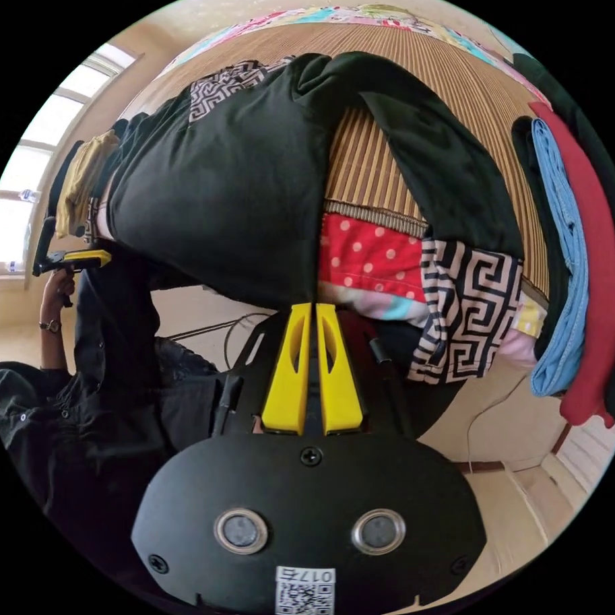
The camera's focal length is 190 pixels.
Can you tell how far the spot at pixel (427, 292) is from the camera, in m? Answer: about 0.137 m
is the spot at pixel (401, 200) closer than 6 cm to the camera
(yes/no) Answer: no
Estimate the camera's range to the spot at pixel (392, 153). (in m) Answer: about 0.132 m
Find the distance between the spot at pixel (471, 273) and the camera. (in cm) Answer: about 12.6 cm
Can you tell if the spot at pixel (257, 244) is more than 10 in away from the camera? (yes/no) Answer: no
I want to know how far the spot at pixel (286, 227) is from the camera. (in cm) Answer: about 16.6 cm
